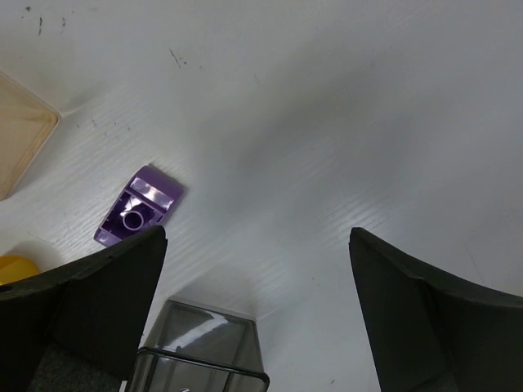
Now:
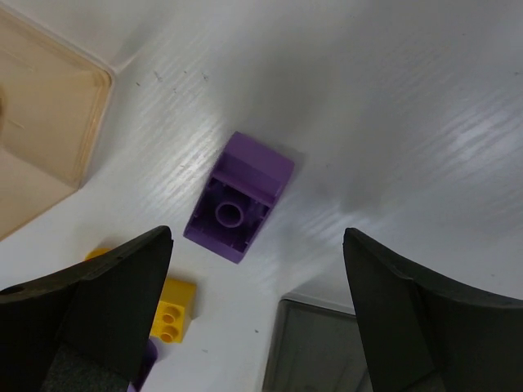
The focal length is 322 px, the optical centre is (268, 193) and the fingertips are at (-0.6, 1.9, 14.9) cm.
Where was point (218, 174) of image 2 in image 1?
[129, 191]
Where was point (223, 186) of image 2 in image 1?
[132, 199]
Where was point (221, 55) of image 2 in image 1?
[142, 116]
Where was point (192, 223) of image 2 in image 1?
[103, 225]
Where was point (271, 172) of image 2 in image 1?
[168, 193]
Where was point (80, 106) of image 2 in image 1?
[25, 134]
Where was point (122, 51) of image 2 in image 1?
[71, 102]
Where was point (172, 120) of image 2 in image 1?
[99, 154]
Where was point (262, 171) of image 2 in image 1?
[161, 191]
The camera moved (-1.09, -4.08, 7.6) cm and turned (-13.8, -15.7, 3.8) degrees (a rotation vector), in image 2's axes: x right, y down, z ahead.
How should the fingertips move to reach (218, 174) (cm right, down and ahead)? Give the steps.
Match in image 1: (129, 191)
Lens distortion: small
Corrected for the turn = (129, 191) rotated by (13.8, 15.7, -3.8) degrees = (220, 121)
Parallax in y = 121 − 174 = -53 px
Pixels from centre = 121 − 193 = -72 px
Depth = (focal length × move down − pixels from centre × move ahead) / parallax = (322 × (-4.08) − (-72) × 7.6) / (-53) = (-1313.76 − (-547.2)) / (-53) = -766.56 / (-53) = 14.5 cm
Right of the camera = (x − centre x) × depth / focal length = (218 − 268) × 14.5 / 322 = -2.3 cm
Down from the camera = (y − centre y) × depth / focal length = (174 − 193) × 14.5 / 322 = -0.9 cm
Offset = (right, down, depth) − fingertips = (-2.3, -0.9, 14.5) − (-0.6, 1.9, 14.9) = (-1.7, -2.8, -0.4) cm
Between the fingers? no
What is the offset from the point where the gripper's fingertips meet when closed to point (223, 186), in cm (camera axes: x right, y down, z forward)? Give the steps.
Match in image 1: (132, 199)
Lens distortion: small
Corrected for the turn = (132, 199) rotated by (13.8, 15.7, -3.8) degrees = (224, 128)
Parallax in y = 128 − 186 = -58 px
Pixels from centre = 128 − 193 = -65 px
Depth = (focal length × move down − pixels from centre × move ahead) / parallax = (322 × (-4.08) − (-65) × 7.6) / (-58) = (-1313.76 − (-494)) / (-58) = -819.76 / (-58) = 14.1 cm
Right of the camera = (x − centre x) × depth / focal length = (223 − 268) × 14.1 / 322 = -2.0 cm
Down from the camera = (y − centre y) × depth / focal length = (186 − 193) × 14.1 / 322 = -0.3 cm
Offset = (right, down, depth) − fingertips = (-2.0, -0.3, 14.1) − (-0.6, 1.9, 14.9) = (-1.4, -2.2, -0.8) cm
Between the fingers? no
